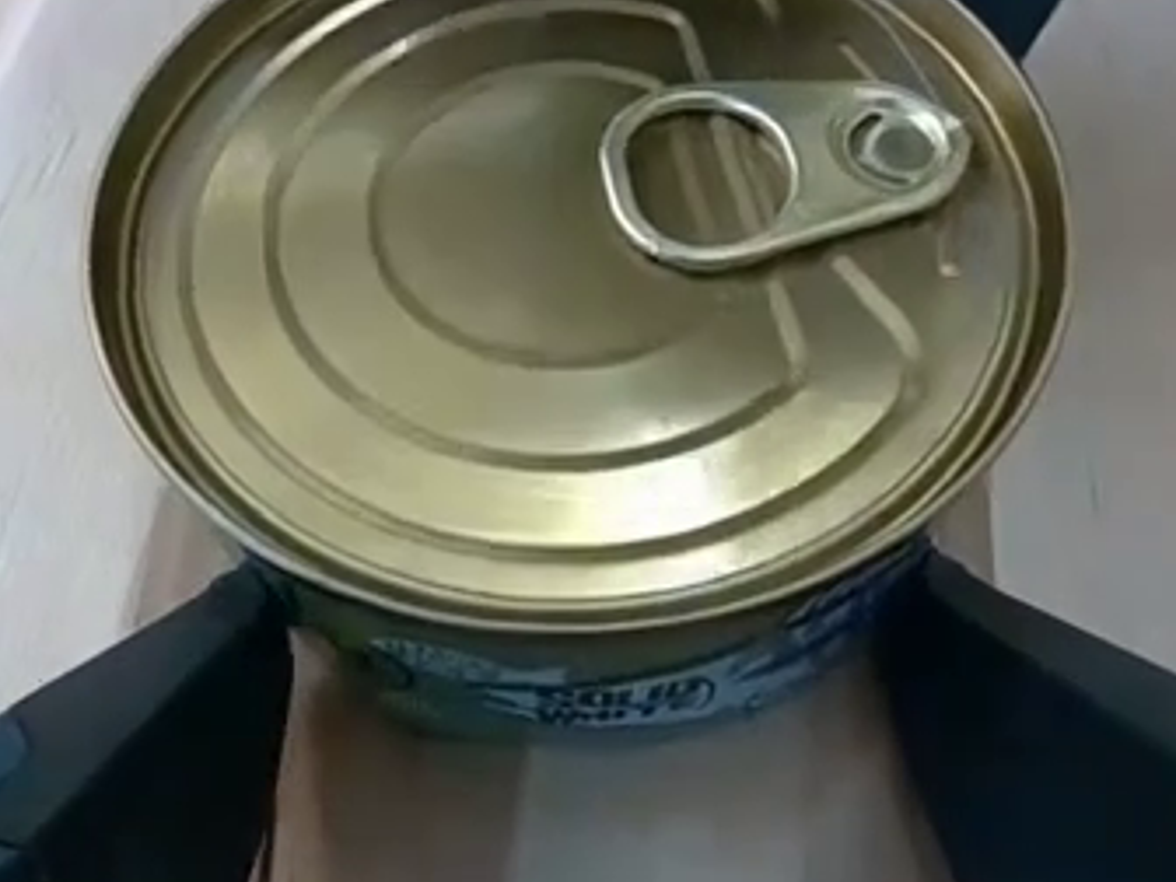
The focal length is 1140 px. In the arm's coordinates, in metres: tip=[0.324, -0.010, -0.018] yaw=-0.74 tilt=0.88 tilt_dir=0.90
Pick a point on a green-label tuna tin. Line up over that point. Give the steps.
Green-label tuna tin: at (579, 253)
Going straight down, the gripper lands at: (602, 623)
Error right in the picture ≈ -0.001 m
Error up in the picture ≈ 0.017 m
Picture right, in the arm's axes = (cos(yaw), sin(yaw)) = (cos(-0.74), sin(-0.74)) = (0.738, -0.674)
Picture up, in the arm's axes = (-sin(yaw), cos(yaw)) = (0.674, 0.738)
Move = error right * picture right + error up * picture up = -0.001 * (0.738, -0.674) + 0.017 * (0.674, 0.738) = (0.011, 0.013) m
Goal = tip + move = (0.324, -0.010) + (0.011, 0.013) = (0.335, 0.003) m
Length of the move = sqrt(0.011^2 + 0.013^2) = 0.017 m
Lined up already (within 0.02 m)? 0.017 < 0.02, so yes
